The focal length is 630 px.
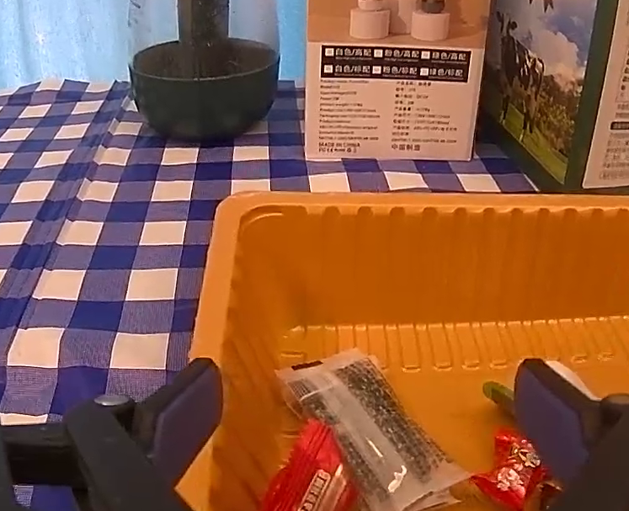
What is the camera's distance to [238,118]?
0.499 m

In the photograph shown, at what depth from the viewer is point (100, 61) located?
0.824 meters

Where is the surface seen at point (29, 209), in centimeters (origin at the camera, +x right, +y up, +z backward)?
(-20.3, 3.0, -41.3)

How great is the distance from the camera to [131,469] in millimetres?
79

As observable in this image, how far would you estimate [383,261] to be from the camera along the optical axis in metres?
0.309

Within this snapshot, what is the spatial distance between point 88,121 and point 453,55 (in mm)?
325

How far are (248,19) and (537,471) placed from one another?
0.398m

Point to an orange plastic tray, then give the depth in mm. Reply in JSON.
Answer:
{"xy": [472, 239], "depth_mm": 304}

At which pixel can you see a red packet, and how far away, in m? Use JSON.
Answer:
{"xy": [308, 492], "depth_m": 0.188}

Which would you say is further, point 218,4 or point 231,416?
point 218,4

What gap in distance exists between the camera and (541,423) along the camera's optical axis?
0.382 ft

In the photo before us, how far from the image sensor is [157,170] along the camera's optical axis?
466 millimetres

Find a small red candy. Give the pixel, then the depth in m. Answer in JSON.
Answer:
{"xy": [511, 462], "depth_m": 0.237}

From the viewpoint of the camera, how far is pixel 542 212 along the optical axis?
29.8 cm

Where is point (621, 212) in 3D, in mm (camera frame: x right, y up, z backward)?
(159, 21, -299)

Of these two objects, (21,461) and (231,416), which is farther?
(231,416)

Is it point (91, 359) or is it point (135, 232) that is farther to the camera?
point (135, 232)

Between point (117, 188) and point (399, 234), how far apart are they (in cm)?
23.4

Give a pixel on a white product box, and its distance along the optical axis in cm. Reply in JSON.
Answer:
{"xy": [397, 29], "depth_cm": 42.8}

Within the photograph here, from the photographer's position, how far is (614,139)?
400 mm

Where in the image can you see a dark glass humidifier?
[203,39]

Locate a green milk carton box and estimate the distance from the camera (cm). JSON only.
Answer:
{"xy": [625, 55], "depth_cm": 36.3}

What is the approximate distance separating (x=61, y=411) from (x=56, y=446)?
207 millimetres
